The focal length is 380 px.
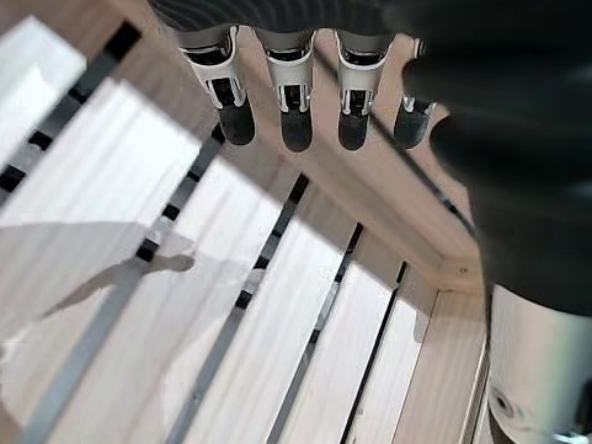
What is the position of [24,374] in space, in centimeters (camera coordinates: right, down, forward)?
(-13.9, 7.9, 20.9)

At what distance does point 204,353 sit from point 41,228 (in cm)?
12.2

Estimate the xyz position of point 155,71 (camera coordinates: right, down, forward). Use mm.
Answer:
(-89, -96, 257)

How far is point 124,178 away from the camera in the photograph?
24.3 cm

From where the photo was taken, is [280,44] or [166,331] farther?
[166,331]

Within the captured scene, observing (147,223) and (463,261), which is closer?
(147,223)

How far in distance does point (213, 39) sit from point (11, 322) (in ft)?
0.604

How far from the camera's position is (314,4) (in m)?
0.077

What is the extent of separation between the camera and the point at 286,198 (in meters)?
0.309

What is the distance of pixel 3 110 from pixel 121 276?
10.4 centimetres

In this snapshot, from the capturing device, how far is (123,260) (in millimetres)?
239

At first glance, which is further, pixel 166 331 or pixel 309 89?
pixel 166 331

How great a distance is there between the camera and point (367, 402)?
0.339 m

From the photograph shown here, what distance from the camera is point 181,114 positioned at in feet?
0.871

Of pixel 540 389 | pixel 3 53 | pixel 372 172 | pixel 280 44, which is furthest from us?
pixel 372 172

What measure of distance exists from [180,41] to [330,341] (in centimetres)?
26.7

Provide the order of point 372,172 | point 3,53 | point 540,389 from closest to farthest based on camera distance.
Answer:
point 540,389
point 3,53
point 372,172

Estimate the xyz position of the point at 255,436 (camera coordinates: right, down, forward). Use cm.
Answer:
(-2.9, 15.5, 28.0)

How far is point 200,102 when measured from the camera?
0.274 metres

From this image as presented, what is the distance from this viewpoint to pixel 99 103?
0.778 ft

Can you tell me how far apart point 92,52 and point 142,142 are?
55mm

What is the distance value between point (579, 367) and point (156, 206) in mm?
236

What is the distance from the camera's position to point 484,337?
0.395 meters
